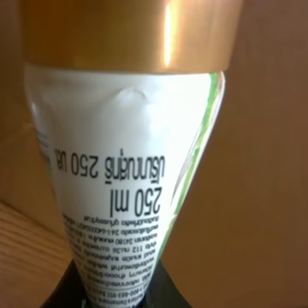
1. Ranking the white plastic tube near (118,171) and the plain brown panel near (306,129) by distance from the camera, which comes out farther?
plain brown panel
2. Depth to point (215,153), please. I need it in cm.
26.8
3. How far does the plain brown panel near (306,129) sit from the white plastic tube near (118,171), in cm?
23.8
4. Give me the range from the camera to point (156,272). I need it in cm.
6.8
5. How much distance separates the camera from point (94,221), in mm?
54
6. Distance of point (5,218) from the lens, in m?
0.303
